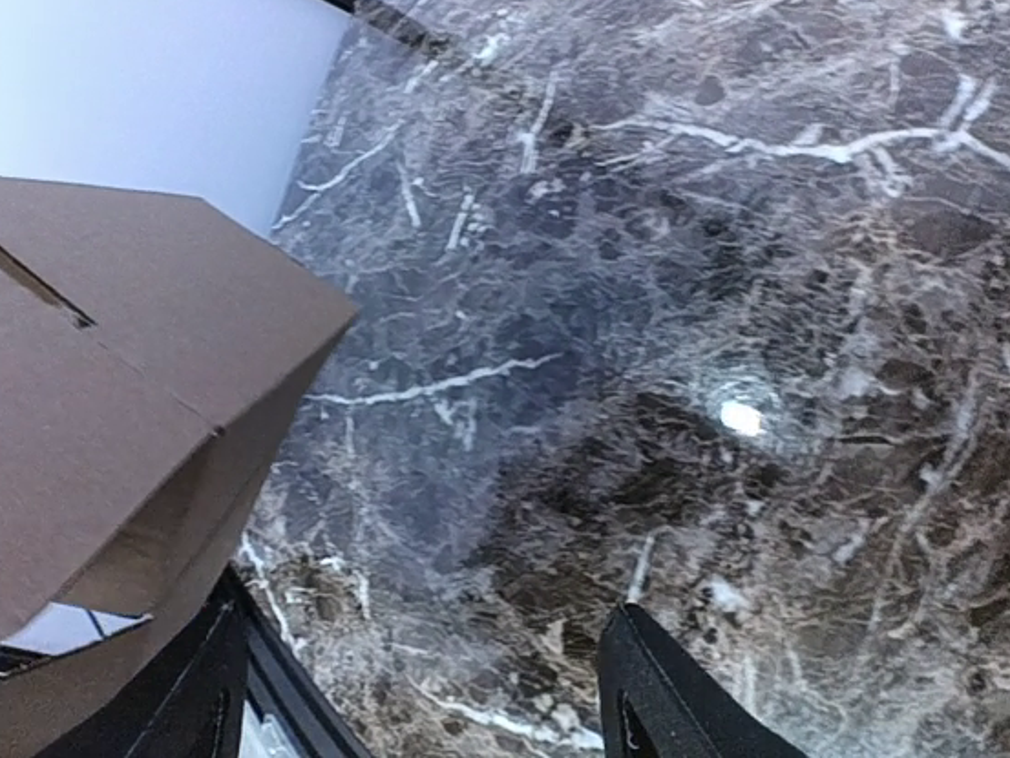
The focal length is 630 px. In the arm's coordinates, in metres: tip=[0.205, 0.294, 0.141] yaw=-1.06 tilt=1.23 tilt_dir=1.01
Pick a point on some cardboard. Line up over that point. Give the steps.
Cardboard: pixel (88, 360)
Spot straight below the gripper: (768, 613)
Offset right in the image ≈ -0.016 m
Offset up in the image ≈ 0.040 m
Image right, in the arm's axes = (cos(yaw), sin(yaw)) = (cos(-1.06), sin(-1.06)) = (0.489, -0.872)
Image up, in the arm's axes = (-sin(yaw), cos(yaw)) = (0.872, 0.489)
Move = offset right × image right + offset up × image up = -0.016 × (0.489, -0.872) + 0.040 × (0.872, 0.489) = (0.027, 0.034) m
Goal = tip + move = (0.205, 0.294) + (0.027, 0.034) = (0.232, 0.328) m
Distance to move = √(0.027² + 0.034²) = 0.043 m
Already lined up (within 0.02 m)? 0.043 ≥ 0.02, so no
